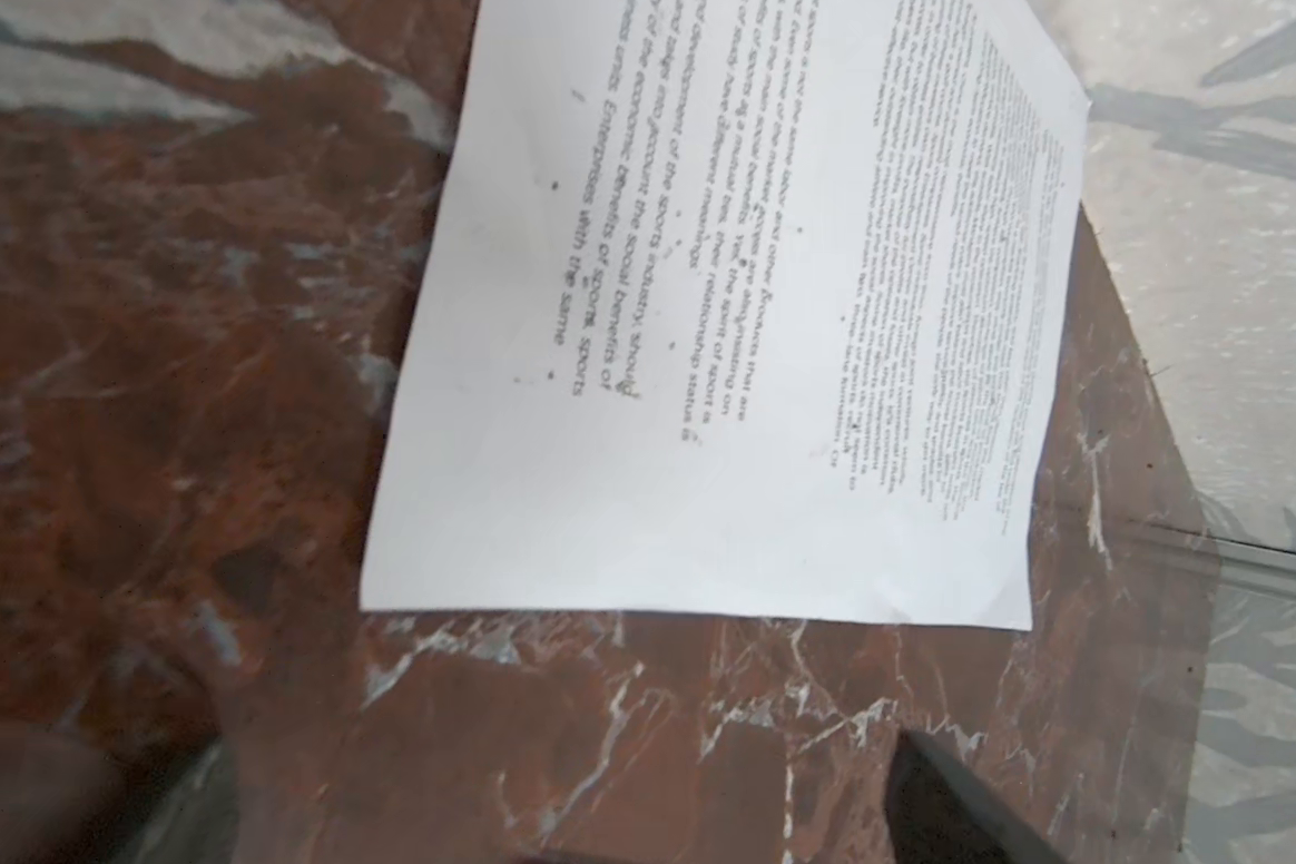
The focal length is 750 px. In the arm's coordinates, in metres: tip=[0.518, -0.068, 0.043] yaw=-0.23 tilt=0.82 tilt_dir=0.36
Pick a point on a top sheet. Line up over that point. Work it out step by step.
Top sheet: at (728, 374)
Going straight down, the gripper lands at: (422, 691)
Offset right in the picture ≈ 0.077 m
Offset up in the picture ≈ 0.042 m
Picture right, in the arm's axes = (cos(yaw), sin(yaw)) = (cos(-0.23), sin(-0.23)) = (0.974, -0.228)
Picture up, in the arm's axes = (-sin(yaw), cos(yaw)) = (0.228, 0.974)
Move = offset right * picture right + offset up * picture up = 0.077 * (0.974, -0.228) + 0.042 * (0.228, 0.974) = (0.085, 0.023) m
Goal = tip + move = (0.518, -0.068) + (0.085, 0.023) = (0.603, -0.045) m
Distance to move = sqrt(0.085^2 + 0.023^2) = 0.088 m
Lined up to begin with (within 0.02 m)? 0.088 >= 0.02, so no
